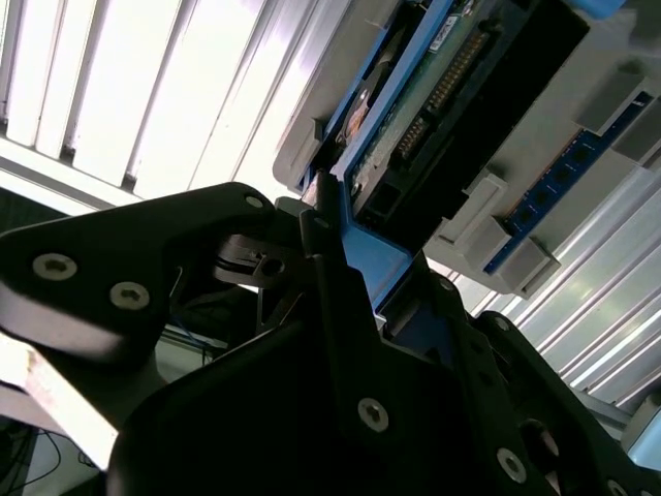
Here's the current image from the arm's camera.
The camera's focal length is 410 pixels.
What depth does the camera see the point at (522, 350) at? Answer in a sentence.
It's roughly 4.2 inches from the lens.

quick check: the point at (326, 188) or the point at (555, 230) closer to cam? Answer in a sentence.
The point at (326, 188) is in front.

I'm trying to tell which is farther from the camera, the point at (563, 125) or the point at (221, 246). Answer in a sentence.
The point at (563, 125) lies farther out.

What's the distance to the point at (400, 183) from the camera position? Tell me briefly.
Close to 4.4 inches.

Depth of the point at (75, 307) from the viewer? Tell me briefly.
2.4 inches or so.

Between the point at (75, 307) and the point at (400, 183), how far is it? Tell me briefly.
Estimated: 3.2 inches.

